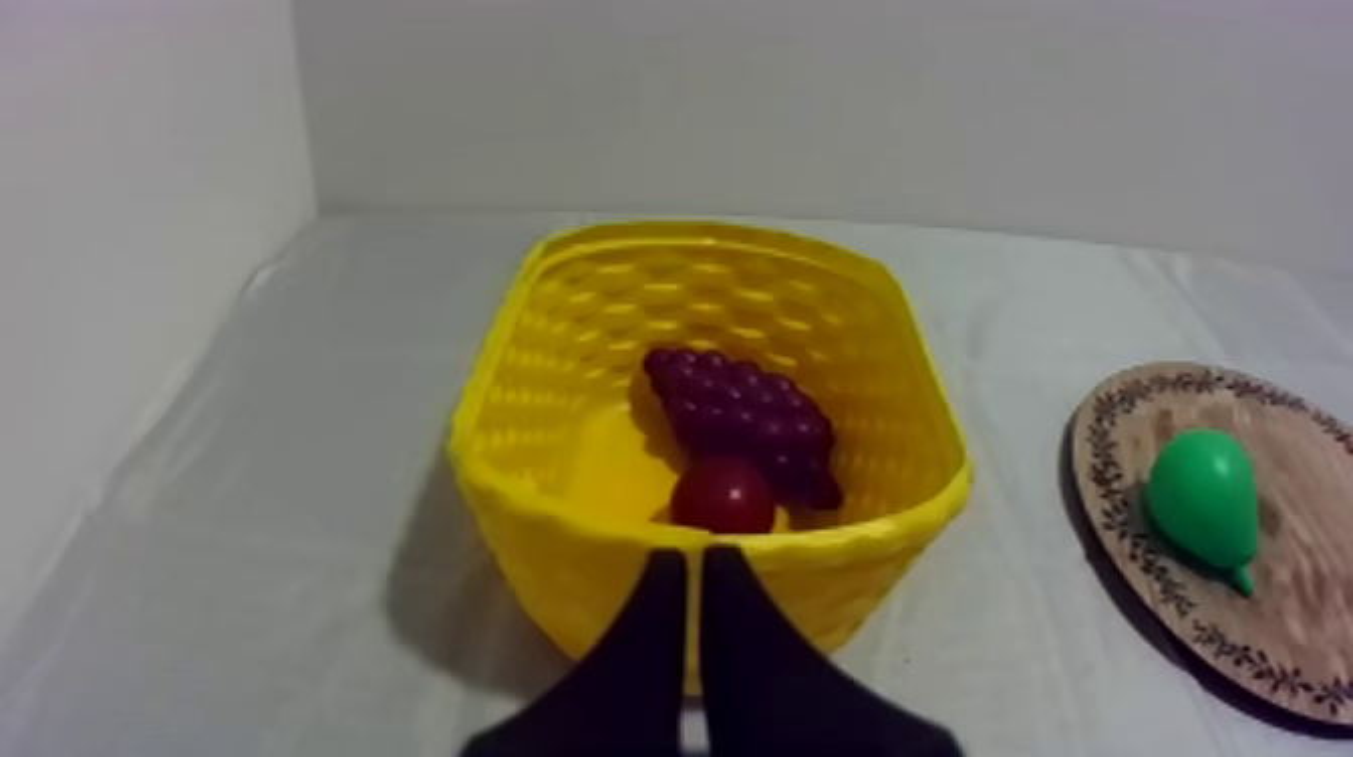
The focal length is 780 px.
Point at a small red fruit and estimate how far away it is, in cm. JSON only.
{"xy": [721, 494], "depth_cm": 34.6}
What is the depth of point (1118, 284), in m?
0.632
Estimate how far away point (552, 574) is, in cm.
26.0
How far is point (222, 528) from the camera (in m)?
0.376
